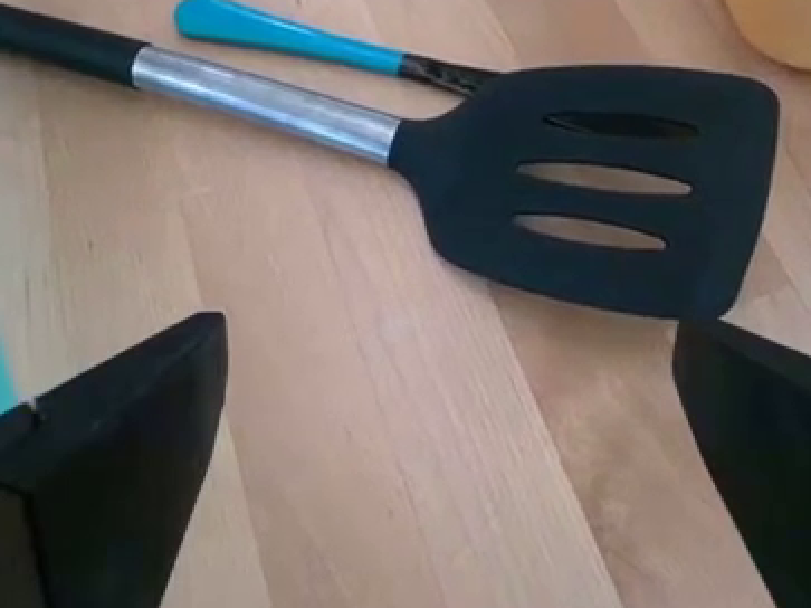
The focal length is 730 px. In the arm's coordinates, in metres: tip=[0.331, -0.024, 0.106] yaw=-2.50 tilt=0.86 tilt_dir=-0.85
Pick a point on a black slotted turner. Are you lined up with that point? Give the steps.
Black slotted turner: pixel (595, 179)
Where the gripper would land if it went straight down: (461, 476)
Error right in the image ≈ 0.049 m
Error up in the image ≈ 0.094 m
Image right, in the arm's axes = (cos(yaw), sin(yaw)) = (cos(-2.50), sin(-2.50)) = (-0.801, -0.598)
Image up, in the arm's axes = (-sin(yaw), cos(yaw)) = (0.598, -0.801)
Move = error right * image right + error up * image up = 0.049 * (-0.801, -0.598) + 0.094 * (0.598, -0.801) = (0.017, -0.105) m
Goal = tip + move = (0.331, -0.024) + (0.017, -0.105) = (0.348, -0.129) m
Distance to move = sqrt(0.017^2 + (-0.105)^2) = 0.106 m
Lined up (within 0.02 m)? 0.106 >= 0.02, so no
